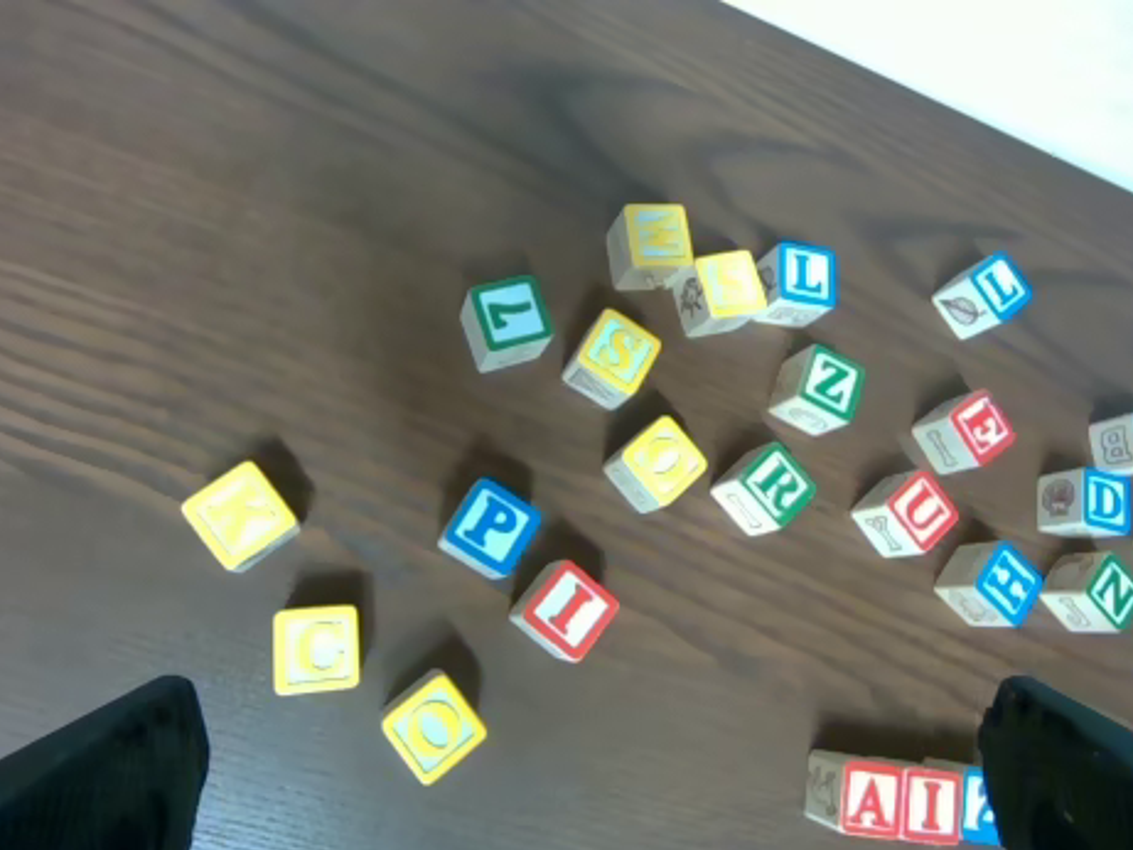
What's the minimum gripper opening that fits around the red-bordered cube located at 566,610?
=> 1.3 inches.
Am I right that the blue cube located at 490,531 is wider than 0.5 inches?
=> Yes.
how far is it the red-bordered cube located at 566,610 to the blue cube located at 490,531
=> 1.7 inches.
